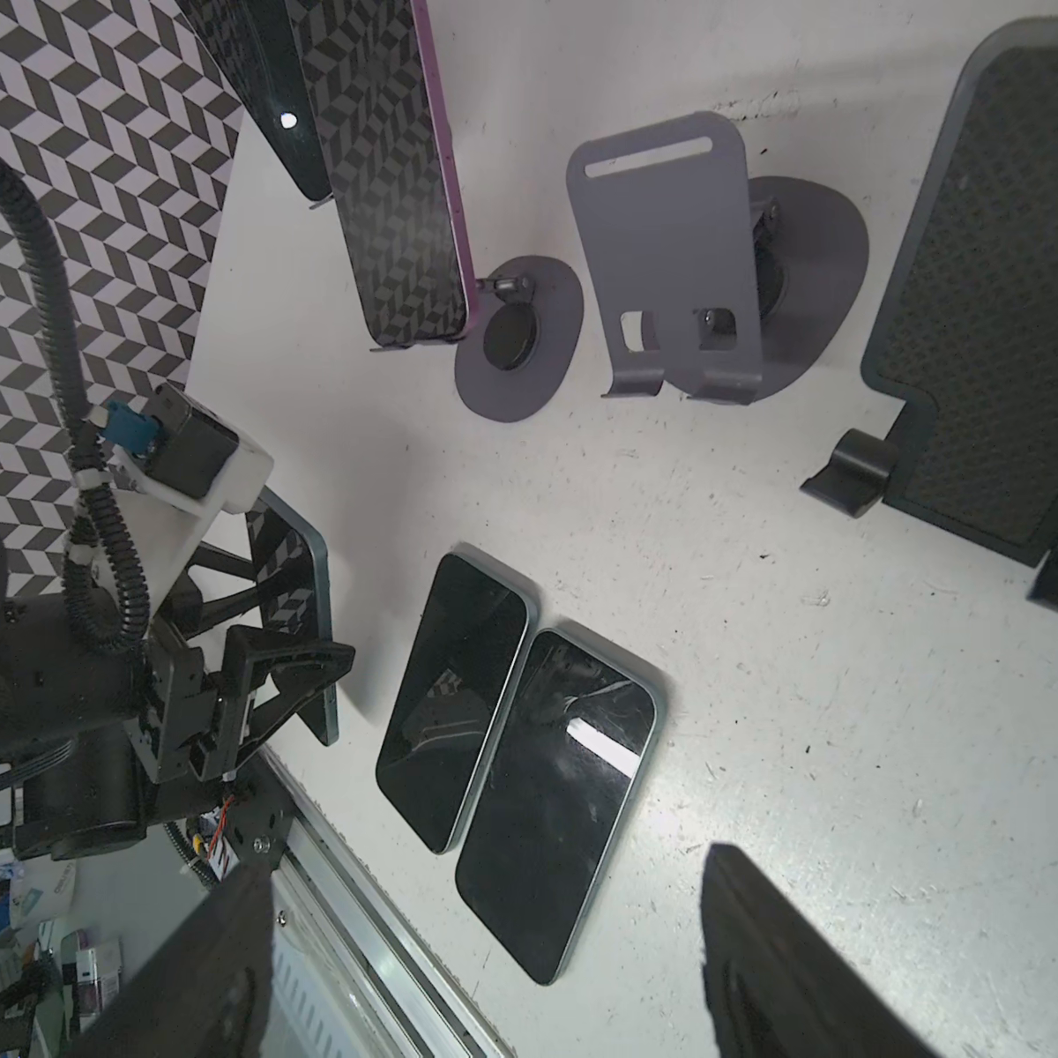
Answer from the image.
(1) Suppose the grey stand @ [726, 262] gets bumped leftward in the photo. Does that move it toward the centre?
Solution: yes
(2) From the viewpoint of someone looking out from the camera, is the grey stand @ [726, 262] on their left or right?
Solution: right
